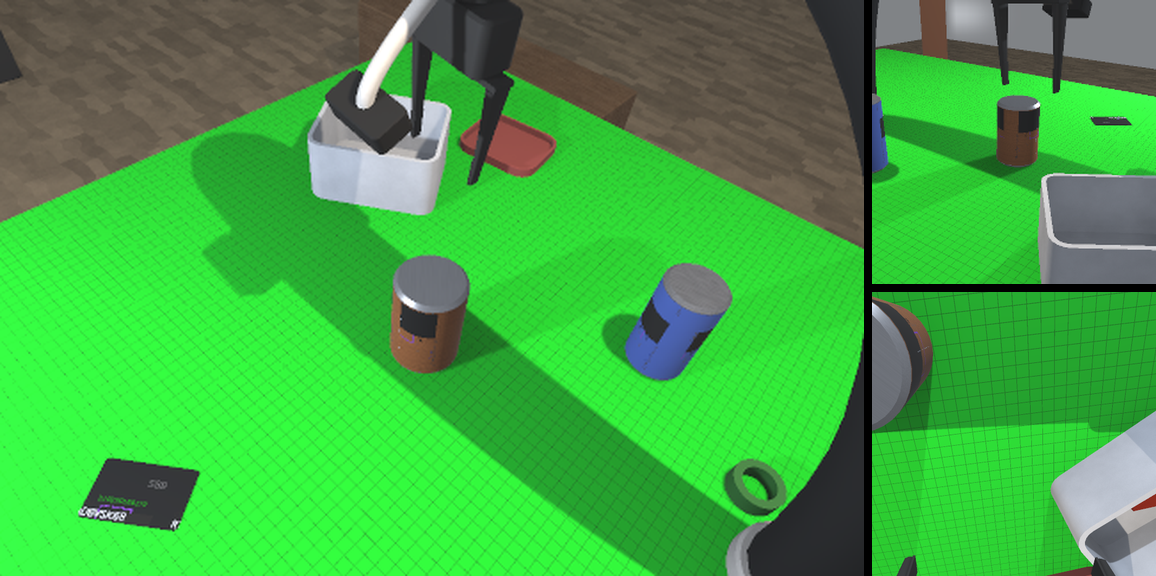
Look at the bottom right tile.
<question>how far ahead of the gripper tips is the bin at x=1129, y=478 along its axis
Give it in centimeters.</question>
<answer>About 11.3 centimeters</answer>
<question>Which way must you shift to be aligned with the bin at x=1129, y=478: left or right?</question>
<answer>Right</answer>
